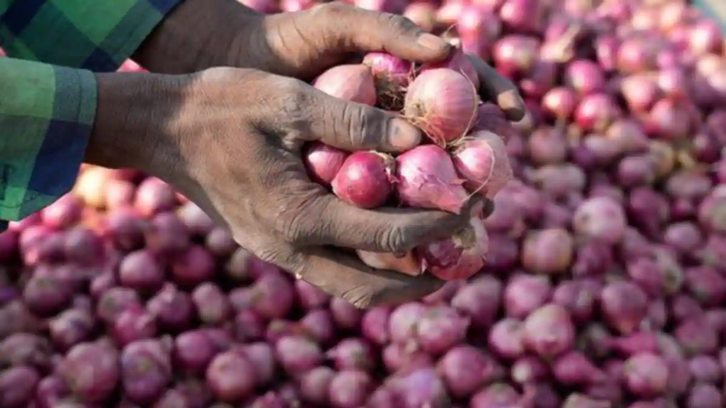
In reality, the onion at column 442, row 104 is 39 millimeters wide.
